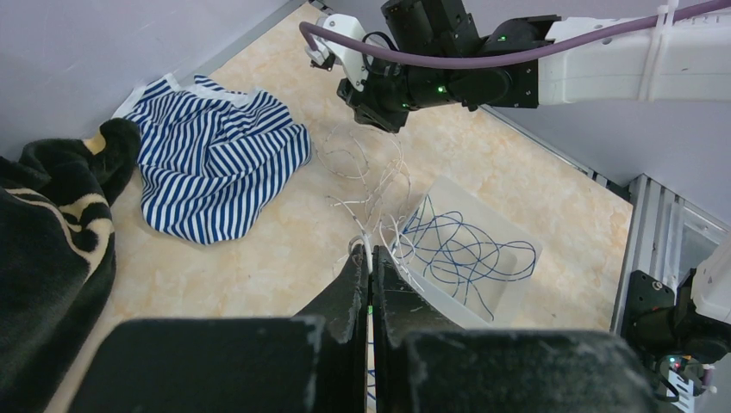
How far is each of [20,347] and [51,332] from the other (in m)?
0.033

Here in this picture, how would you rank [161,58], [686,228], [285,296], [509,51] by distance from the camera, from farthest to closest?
[686,228] > [161,58] > [285,296] > [509,51]

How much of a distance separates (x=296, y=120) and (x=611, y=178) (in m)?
0.615

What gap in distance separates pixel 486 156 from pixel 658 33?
36.4 centimetres

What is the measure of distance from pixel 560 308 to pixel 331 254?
33.6 centimetres

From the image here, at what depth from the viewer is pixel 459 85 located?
0.355m

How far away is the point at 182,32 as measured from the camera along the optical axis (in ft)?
1.710

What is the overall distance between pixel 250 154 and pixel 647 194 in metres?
0.690

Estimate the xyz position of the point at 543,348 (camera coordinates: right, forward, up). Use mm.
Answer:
(15, 32, -12)

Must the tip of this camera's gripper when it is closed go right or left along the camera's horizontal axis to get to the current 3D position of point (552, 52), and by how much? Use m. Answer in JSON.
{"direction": "right", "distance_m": 0.144}

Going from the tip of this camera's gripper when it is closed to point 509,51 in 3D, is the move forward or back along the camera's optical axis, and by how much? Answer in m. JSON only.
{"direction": "forward", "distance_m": 0.165}

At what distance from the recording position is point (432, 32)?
351 mm

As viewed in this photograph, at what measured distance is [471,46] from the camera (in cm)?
35.5

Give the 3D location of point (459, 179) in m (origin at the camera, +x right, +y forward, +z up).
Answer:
(0.139, 0.591, 0.043)

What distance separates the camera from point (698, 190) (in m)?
0.664

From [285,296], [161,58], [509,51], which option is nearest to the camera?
[509,51]

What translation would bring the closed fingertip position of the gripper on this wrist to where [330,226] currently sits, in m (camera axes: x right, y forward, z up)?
(-0.055, 0.349, -0.008)

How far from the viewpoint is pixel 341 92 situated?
0.443 m

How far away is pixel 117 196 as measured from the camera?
1.456ft

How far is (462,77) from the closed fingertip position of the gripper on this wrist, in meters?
0.256

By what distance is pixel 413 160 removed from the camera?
1.914 feet

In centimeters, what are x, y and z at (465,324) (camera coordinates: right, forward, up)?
(12.0, 47.8, -15.2)

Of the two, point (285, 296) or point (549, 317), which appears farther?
point (549, 317)

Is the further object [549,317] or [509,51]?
[549,317]

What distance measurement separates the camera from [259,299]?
1.430 feet

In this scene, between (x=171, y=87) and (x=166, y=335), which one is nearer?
(x=166, y=335)

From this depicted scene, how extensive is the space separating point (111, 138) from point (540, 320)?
602 millimetres
